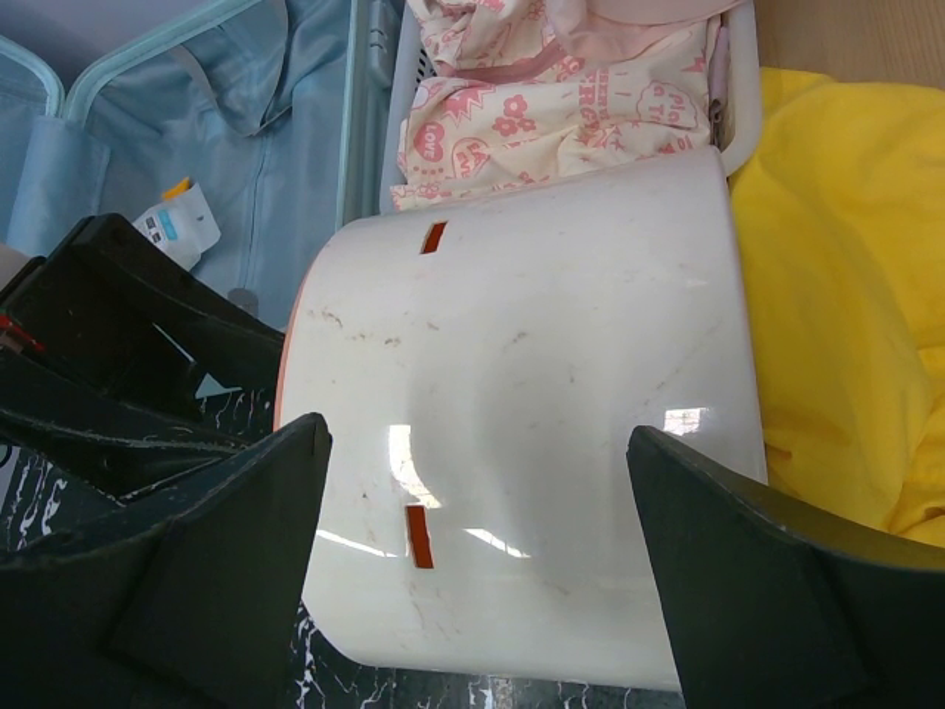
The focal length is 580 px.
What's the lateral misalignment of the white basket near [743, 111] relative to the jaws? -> Compared with the fingertips, the white basket sits off to the side by 15.9 centimetres to the right.
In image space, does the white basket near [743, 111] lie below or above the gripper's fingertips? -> In the image, the white basket near [743, 111] is above the gripper's fingertips.
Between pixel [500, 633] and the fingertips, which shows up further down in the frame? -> Pixel [500, 633] is further down in the frame.
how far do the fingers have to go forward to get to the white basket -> The gripper's remaining advance to be level with the white basket is 24.7 centimetres.
